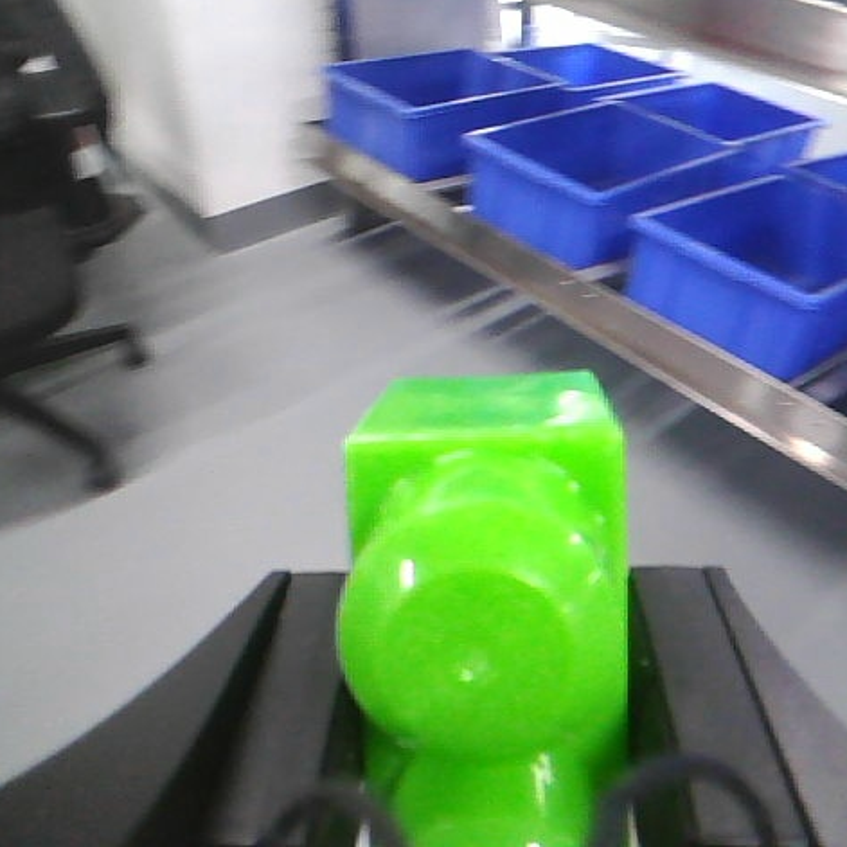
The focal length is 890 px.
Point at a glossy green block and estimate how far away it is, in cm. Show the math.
Position in the image: (484, 608)
Edge pixels: (340, 609), (626, 609)
Apparent span = 626 - 340 = 286 px
Real span: about 3.0 cm
Distance = focal length * real span / apparent span = 890 * 3.0 / 286 = 9.3 cm
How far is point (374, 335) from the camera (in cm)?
203.8
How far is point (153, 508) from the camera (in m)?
1.606
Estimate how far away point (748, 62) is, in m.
1.133
